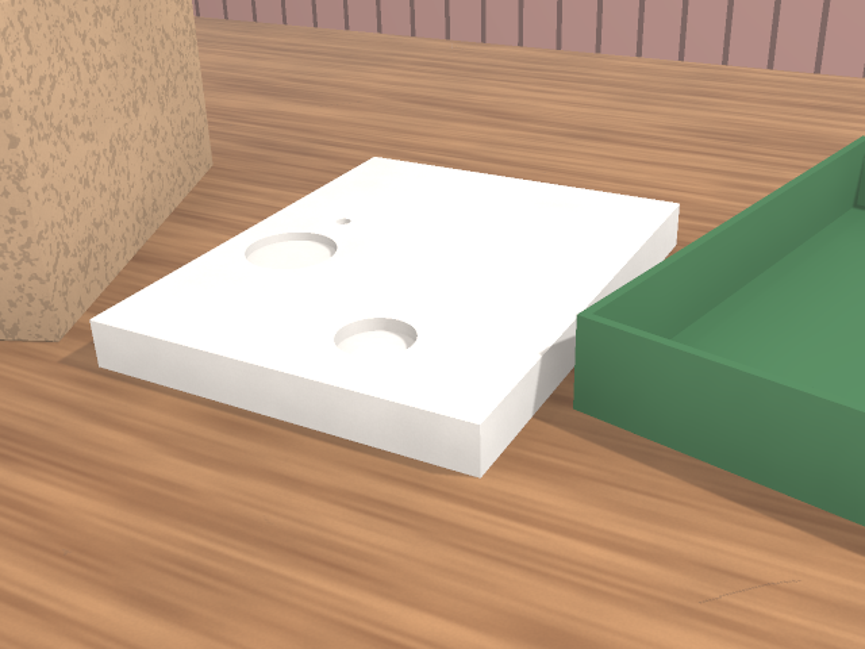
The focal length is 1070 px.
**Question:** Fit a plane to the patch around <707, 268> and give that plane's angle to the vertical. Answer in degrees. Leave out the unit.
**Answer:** 0

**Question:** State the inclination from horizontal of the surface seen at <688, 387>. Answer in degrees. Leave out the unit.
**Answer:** 90

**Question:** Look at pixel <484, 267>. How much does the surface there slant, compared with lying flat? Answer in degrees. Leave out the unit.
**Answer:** 0

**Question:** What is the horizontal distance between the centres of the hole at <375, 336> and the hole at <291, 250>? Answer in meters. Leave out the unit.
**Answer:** 0.08

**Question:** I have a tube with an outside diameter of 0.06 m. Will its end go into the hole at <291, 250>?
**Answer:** no

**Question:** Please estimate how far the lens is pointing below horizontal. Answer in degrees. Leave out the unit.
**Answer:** 28

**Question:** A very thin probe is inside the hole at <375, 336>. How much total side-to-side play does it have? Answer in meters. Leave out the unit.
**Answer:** 0.03

